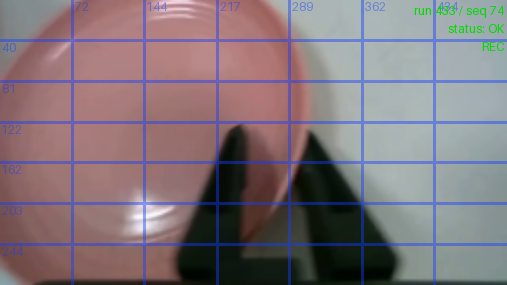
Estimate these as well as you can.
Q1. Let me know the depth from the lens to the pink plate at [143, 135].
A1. It's 155 mm away.

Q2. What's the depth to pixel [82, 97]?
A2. Estimated at 165 mm.

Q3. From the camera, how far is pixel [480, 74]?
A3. Pixel [480, 74] sits about 118 mm away.

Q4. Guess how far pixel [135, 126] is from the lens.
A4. It's about 156 mm away.

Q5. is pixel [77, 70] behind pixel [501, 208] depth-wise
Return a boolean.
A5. true

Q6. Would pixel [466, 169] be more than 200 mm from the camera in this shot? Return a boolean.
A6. false

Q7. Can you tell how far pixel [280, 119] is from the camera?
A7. Approximately 131 mm.

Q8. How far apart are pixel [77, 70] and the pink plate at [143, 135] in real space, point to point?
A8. Looks like 66 mm.

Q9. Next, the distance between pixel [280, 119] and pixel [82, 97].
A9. The distance is about 128 mm.

